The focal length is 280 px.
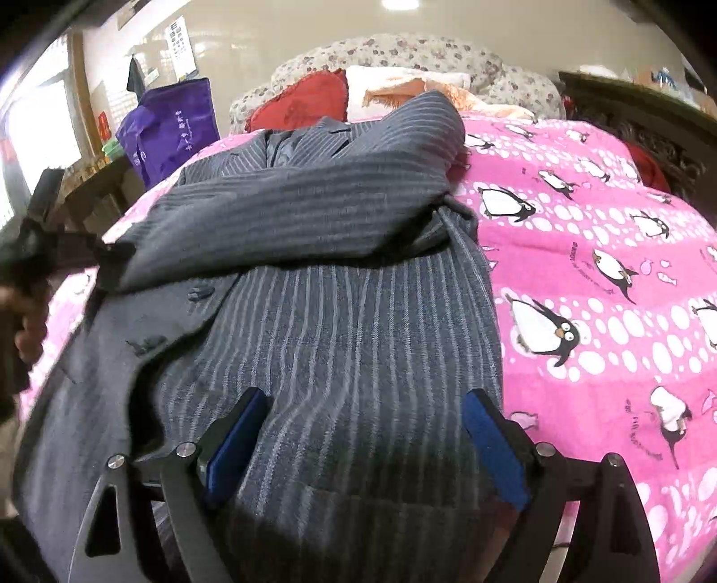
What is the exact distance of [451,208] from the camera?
0.184 metres

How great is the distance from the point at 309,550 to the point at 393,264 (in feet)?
0.532

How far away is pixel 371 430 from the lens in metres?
0.102

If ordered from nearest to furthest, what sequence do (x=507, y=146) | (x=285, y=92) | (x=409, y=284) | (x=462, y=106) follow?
(x=409, y=284) < (x=507, y=146) < (x=462, y=106) < (x=285, y=92)

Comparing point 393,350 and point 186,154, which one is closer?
point 393,350

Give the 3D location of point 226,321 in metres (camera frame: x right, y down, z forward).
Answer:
(-0.083, 0.002, 0.156)

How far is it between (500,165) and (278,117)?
2.747 ft

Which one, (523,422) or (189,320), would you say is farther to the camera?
(189,320)

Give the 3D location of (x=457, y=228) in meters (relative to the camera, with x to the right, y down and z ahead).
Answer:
(0.066, -0.061, 0.175)

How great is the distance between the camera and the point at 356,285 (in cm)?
16.8

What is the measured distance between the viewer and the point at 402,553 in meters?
0.066

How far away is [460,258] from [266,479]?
6.29 inches

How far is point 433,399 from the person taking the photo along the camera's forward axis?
0.371 feet

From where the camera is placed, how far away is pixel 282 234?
0.576 feet

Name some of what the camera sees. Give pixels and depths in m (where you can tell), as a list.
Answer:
- jacket (341,323): 0.150 m
- pink blanket (605,269)

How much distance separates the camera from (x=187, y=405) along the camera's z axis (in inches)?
4.25

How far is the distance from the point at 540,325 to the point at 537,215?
0.407 ft

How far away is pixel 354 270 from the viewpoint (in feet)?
0.581
